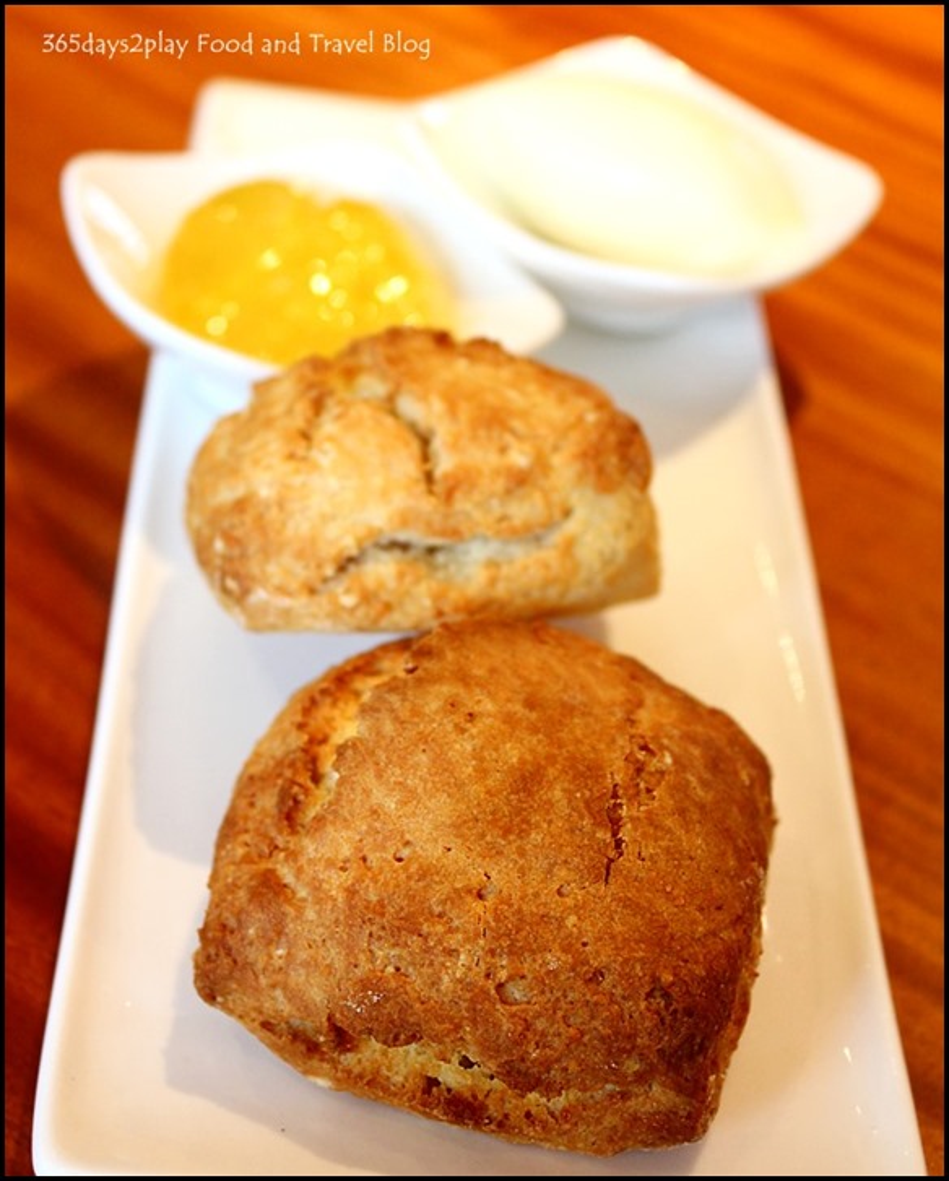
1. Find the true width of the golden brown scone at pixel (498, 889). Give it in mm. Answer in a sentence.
The real-world width of the golden brown scone at pixel (498, 889) is close to 61 mm.
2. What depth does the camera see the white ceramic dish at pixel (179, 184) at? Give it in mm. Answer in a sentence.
Looking through the camera, the white ceramic dish at pixel (179, 184) is about 280 mm away.
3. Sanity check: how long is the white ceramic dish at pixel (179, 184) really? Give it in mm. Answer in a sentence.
End to end, the white ceramic dish at pixel (179, 184) spans about 81 mm.
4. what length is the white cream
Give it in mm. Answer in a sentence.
The longest side of the white cream is approximately 59 mm.
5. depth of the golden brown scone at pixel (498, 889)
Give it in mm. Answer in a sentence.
Measured from the camera, the golden brown scone at pixel (498, 889) is 202 mm away.
